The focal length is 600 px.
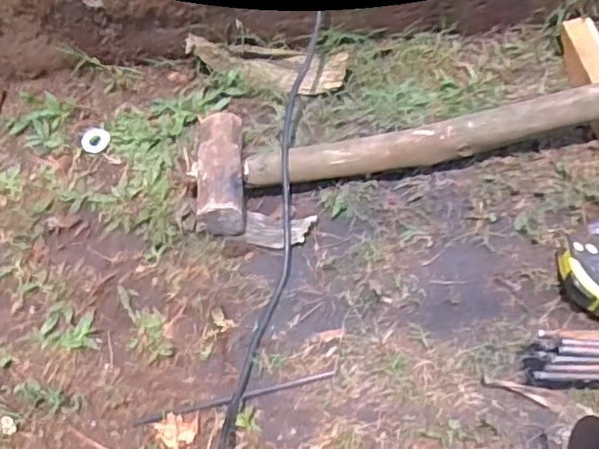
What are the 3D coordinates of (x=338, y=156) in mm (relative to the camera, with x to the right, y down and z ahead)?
(41, -71, 629)

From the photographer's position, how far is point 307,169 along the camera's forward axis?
0.640m

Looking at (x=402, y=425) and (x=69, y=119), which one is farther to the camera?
(x=69, y=119)

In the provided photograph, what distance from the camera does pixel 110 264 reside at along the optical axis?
636 millimetres

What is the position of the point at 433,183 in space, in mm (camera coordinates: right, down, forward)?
(144, -44, 644)

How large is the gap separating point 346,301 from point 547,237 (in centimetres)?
21.2

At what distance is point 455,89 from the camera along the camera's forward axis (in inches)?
27.82

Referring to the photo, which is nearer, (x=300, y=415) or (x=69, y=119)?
(x=300, y=415)

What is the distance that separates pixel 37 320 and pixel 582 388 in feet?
1.696

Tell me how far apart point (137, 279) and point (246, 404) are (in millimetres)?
180

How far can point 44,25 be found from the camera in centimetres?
71.9

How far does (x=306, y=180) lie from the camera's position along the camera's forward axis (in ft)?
2.118

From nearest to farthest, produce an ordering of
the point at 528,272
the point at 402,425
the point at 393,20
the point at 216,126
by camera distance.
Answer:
the point at 402,425, the point at 528,272, the point at 216,126, the point at 393,20

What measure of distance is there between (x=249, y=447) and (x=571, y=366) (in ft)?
0.902

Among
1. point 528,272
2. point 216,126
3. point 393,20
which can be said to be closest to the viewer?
point 528,272

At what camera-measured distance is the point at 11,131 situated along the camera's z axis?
751mm

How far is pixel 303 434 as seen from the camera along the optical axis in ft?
1.741

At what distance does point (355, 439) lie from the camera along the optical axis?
20.15 inches

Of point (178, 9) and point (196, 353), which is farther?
point (178, 9)

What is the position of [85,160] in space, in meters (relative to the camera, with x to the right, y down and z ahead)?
(-0.253, -0.076, 0.712)

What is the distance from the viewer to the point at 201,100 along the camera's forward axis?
2.390 ft

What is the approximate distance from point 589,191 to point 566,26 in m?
0.224

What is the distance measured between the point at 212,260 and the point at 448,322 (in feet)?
0.802
